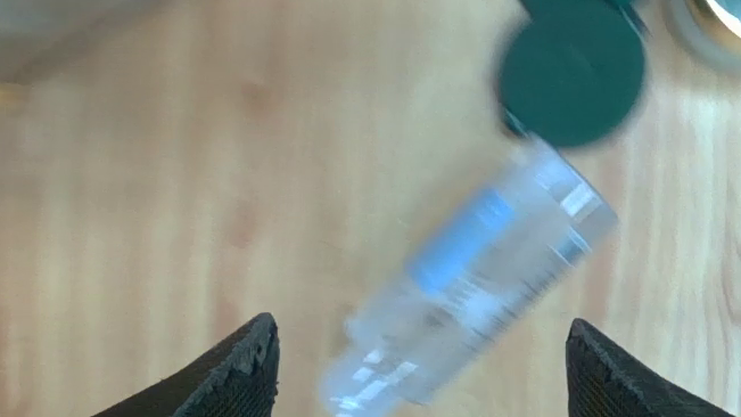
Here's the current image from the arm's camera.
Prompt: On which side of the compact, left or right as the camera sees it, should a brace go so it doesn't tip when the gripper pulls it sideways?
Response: left

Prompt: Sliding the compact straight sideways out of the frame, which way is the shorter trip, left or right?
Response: right

